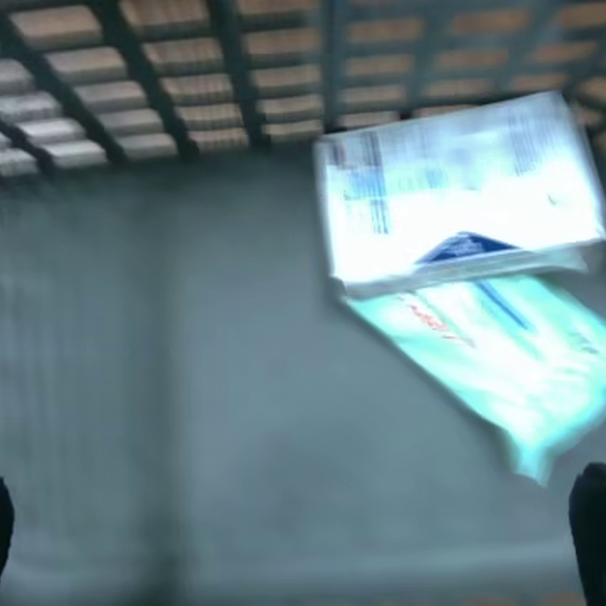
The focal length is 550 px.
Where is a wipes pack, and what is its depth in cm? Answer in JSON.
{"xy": [537, 364], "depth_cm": 25.8}
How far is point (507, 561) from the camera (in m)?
0.270
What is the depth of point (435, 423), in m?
0.278
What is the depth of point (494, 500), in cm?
27.3
